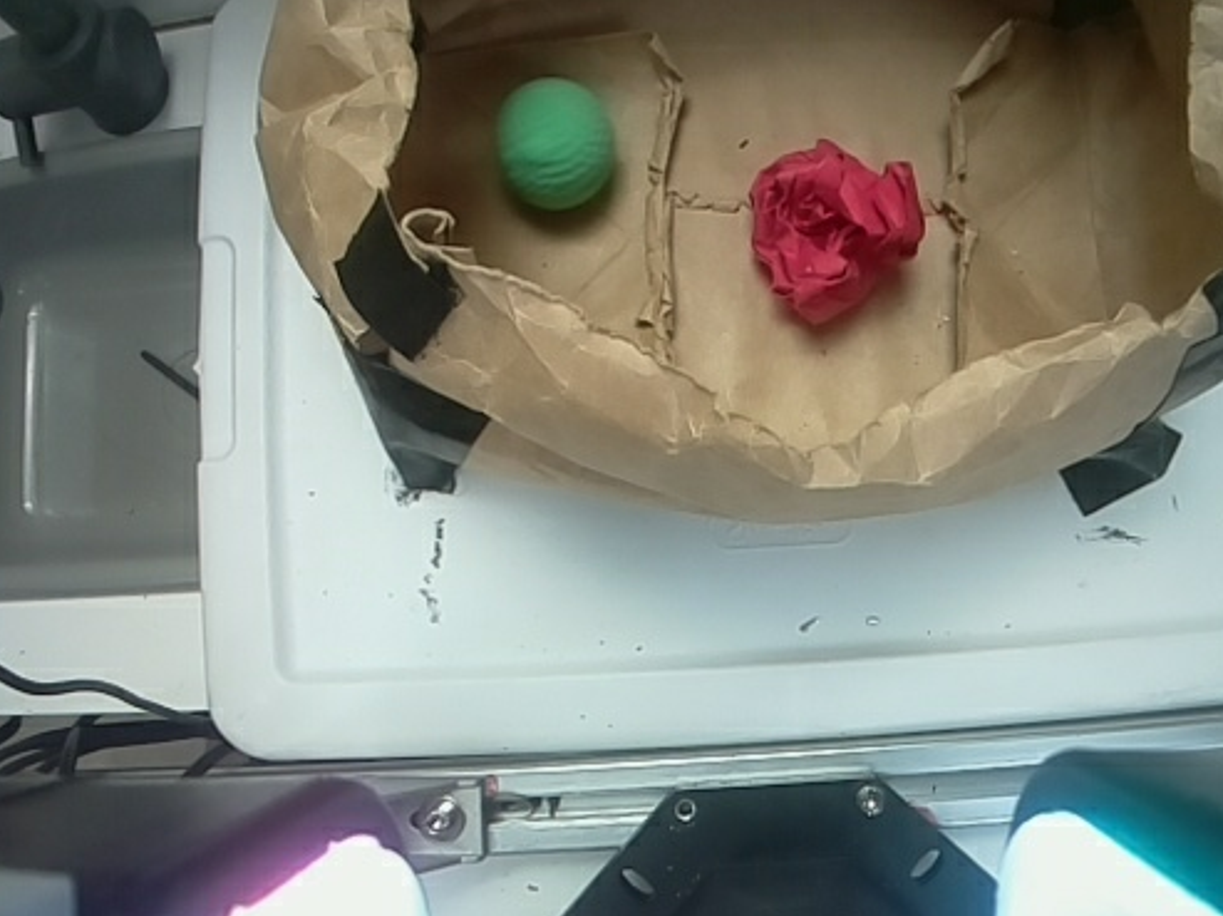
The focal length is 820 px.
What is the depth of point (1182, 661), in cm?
29.1
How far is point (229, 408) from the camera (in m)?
0.30
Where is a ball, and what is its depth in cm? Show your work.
Location: (556, 145)
Opposite edges: (555, 78), (555, 212)
Span in pixels = 212 - 78 = 134 px
Actual span ≈ 4.7 cm
Distance = focal length · actual span / span in pixels = 820 · 4.7 / 134 = 28.8 cm
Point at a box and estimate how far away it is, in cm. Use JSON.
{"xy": [745, 453], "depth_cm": 16.1}
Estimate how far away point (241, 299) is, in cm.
30.6
